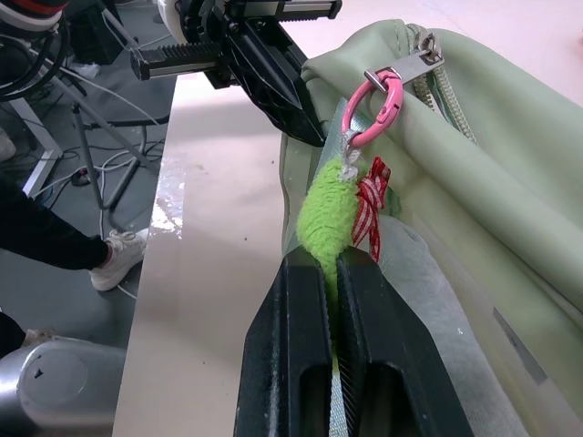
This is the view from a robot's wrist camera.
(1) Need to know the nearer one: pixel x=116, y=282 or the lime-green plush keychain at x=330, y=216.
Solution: The lime-green plush keychain at x=330, y=216.
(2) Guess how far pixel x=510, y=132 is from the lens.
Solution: 12.6 cm.
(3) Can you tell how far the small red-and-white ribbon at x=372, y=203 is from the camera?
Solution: 9.4 cm.
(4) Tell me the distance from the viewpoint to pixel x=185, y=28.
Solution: 19.0 cm.
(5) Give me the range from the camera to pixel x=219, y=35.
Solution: 18.0 cm.
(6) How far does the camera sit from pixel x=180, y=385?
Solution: 21.7 cm.
